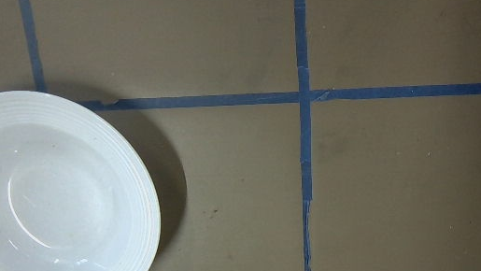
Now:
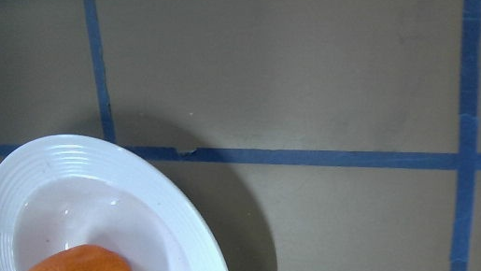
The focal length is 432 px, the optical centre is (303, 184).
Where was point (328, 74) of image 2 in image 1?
[212, 43]
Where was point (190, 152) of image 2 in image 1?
[114, 103]
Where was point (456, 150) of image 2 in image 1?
[297, 90]
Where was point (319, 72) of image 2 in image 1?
[207, 41]
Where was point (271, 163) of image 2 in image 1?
[176, 106]
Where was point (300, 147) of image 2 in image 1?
[197, 93]
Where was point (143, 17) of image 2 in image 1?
[70, 2]
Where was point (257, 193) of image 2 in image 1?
[167, 130]
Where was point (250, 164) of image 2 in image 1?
[161, 109]
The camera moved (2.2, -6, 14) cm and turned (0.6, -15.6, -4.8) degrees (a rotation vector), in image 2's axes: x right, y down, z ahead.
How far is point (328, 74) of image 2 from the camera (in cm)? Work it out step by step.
Same point in image 1: (212, 43)
Lens distortion: small
Without the rotation = (212, 43) rotated by (-0.6, 15.6, 4.8) degrees = (343, 48)
Parallax in y = 48 − 74 = -26 px
Pixels from centre = 48 − 184 = -136 px
Depth = (focal length × move down − pixels from centre × move ahead) / parallax = (432 × (-6) − (-136) × 14) / (-26) = (-2592 − (-1904)) / (-26) = -688 / (-26) = 26.5 cm
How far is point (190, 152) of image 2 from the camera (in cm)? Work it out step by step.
Same point in image 1: (114, 103)
Lens distortion: small
Without the rotation = (114, 103) rotated by (-0.6, 15.6, 4.8) degrees = (249, 104)
Parallax in x = 249 − 190 = 59 px
Pixels from centre = 249 − 303 = -54 px
Depth = (focal length × move right − pixels from centre × move ahead) / parallax = (432 × 2.2 − (-54) × 14) / 59 = (950.4 − (-756)) / 59 = 1706.4 / 59 = 28.9 cm
